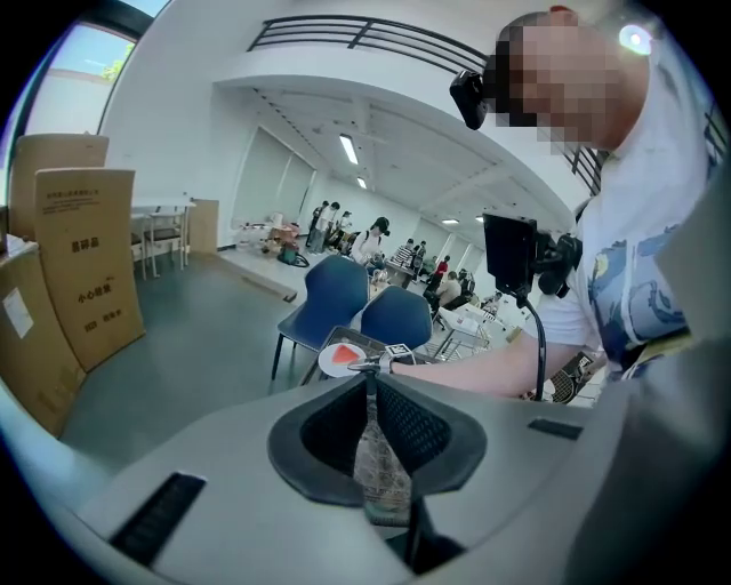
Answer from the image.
What's the 3D distance the plate @ (334, 368) to point (387, 130)? Give it in feet. 10.3 feet
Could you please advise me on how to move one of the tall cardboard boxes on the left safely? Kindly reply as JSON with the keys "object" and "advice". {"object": "tall cardboard box", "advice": "Check its weight first, support it from below with both hands, keep it upright and set it down gently, as the printing on it warns to be careful."}
Judge whether point (255, 213) lies more than 25 feet away from the camera. Answer yes or no. no
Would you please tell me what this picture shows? A fisheye view over a gripper shows a person in a patterned white T-shirt reaching towards a white plate with a red triangular item on it, in a large bright room with blue chairs, cardboard boxes and people in the background.
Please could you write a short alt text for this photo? Gripper's-eye view of a person reaching out beside blue chairs in a busy, bright indoor space.
So how far away from us is the plate @ (334, 368) in this picture? Give it in feet. 1.7 feet
Estimate depth: point (267, 152). Give it in feet. 9.1 feet
